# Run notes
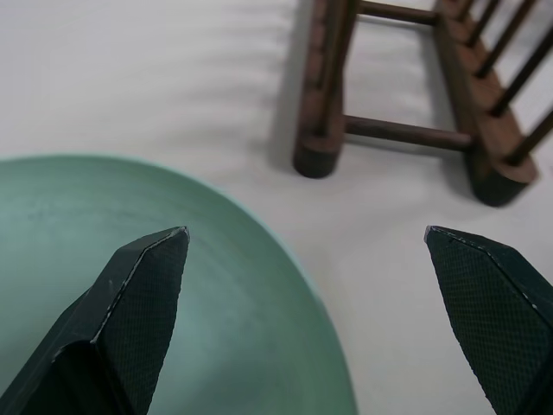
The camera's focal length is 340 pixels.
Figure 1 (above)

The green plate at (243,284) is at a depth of 12.8 cm.
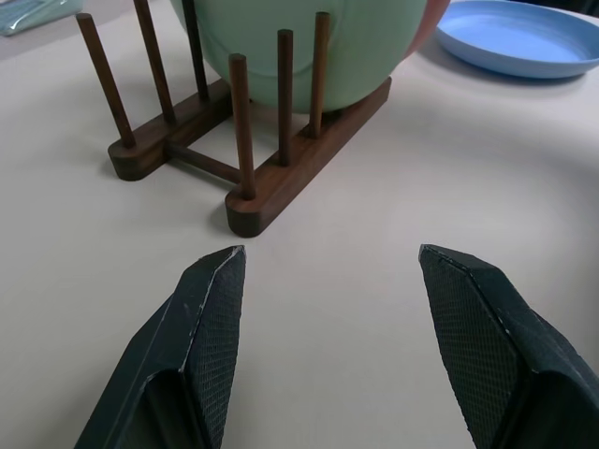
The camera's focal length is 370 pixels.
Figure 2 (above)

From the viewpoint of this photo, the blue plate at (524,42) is 44.5 cm away.
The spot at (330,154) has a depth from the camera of 26.8 cm.
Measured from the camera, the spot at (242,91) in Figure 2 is 16.7 cm away.
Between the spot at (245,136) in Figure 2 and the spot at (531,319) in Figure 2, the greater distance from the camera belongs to the spot at (245,136) in Figure 2.
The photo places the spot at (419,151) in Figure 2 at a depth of 28.5 cm.
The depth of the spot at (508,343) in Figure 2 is 6.2 cm.
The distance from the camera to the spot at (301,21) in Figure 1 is 26.4 cm.
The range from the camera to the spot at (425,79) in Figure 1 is 23.6 cm.
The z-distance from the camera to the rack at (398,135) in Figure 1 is 18.8 cm.
